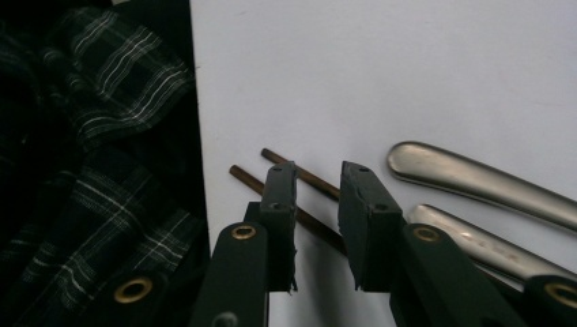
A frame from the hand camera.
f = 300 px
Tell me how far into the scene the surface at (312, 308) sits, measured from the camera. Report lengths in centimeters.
10.7 cm
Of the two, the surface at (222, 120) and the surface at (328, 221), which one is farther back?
the surface at (222, 120)
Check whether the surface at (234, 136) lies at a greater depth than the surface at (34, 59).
no
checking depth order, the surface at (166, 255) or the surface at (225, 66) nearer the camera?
the surface at (225, 66)
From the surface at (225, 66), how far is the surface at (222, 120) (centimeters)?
3.5 cm
